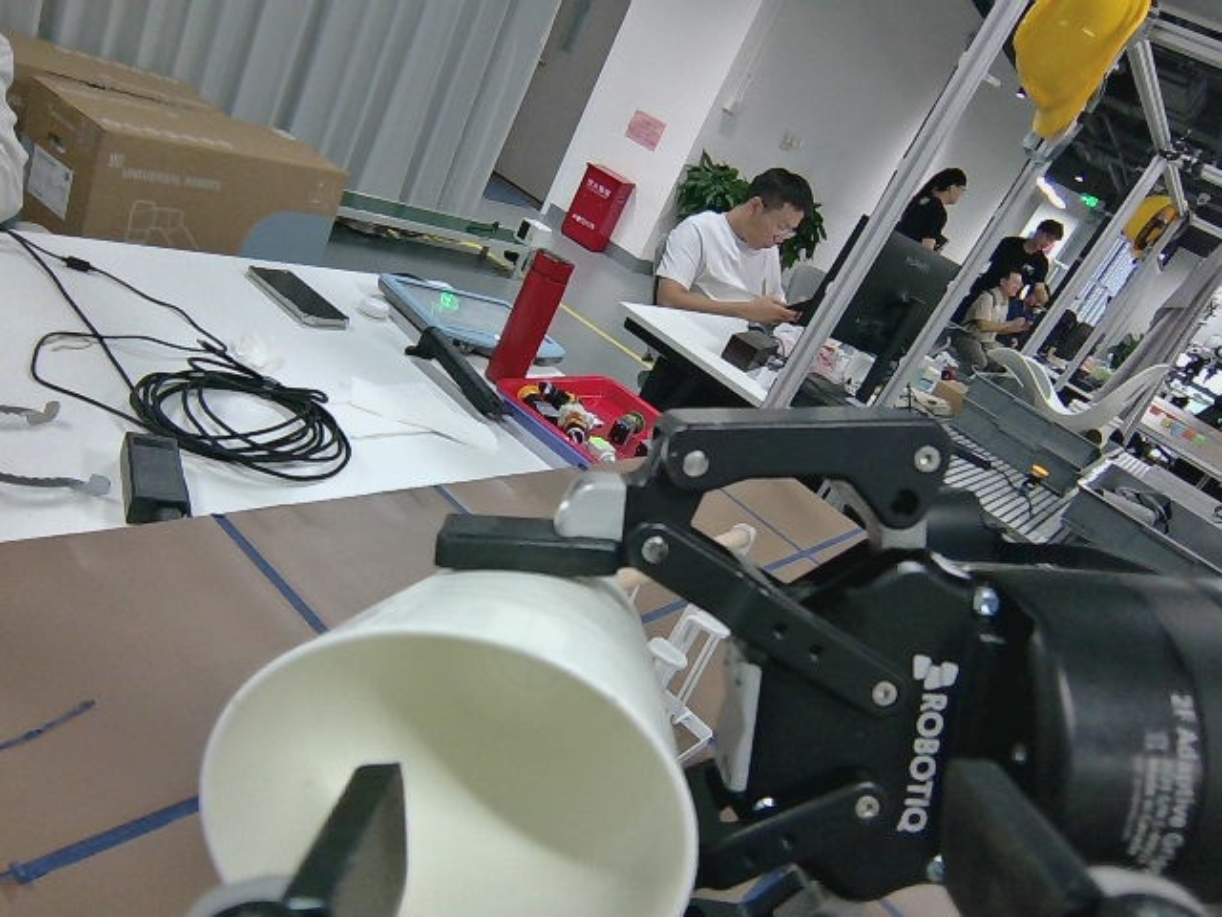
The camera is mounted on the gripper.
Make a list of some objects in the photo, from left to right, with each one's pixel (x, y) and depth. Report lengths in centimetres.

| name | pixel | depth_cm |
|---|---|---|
| cardboard box | [33, 58] | 268.0 |
| cardboard box | [105, 165] | 246.4 |
| black power adapter | [153, 482] | 77.1 |
| smartphone | [287, 289] | 132.5 |
| black coiled cable | [304, 444] | 98.0 |
| red cylindrical can | [537, 302] | 135.4 |

